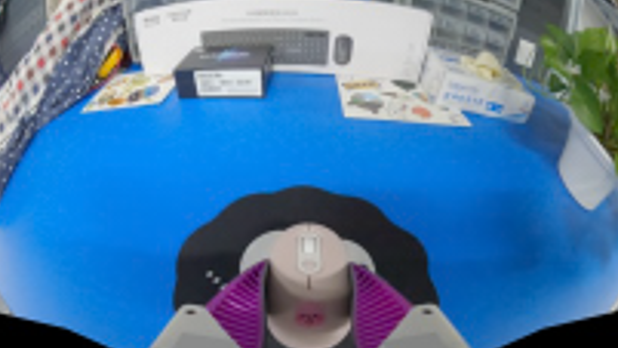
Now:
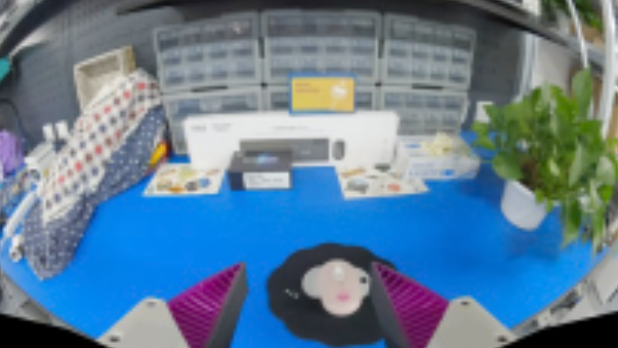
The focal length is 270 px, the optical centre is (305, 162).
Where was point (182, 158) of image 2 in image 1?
[138, 66]
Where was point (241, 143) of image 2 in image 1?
[203, 35]
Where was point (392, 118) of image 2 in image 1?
[423, 15]
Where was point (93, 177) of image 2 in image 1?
[34, 96]
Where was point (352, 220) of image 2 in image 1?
[353, 151]
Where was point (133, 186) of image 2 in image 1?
[76, 103]
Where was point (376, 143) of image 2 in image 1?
[398, 47]
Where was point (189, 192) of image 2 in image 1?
[129, 103]
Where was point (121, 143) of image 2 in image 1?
[66, 51]
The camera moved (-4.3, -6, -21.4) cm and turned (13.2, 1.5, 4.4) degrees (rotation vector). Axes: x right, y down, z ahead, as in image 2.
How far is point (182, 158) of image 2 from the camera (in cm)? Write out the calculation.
In image 1: (138, 66)
Lens distortion: too large to triangulate
Depth by eye ~ 75.4 cm
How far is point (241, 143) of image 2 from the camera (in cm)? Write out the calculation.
In image 1: (203, 35)
Lens distortion: too large to triangulate
Depth by eye ~ 65.9 cm
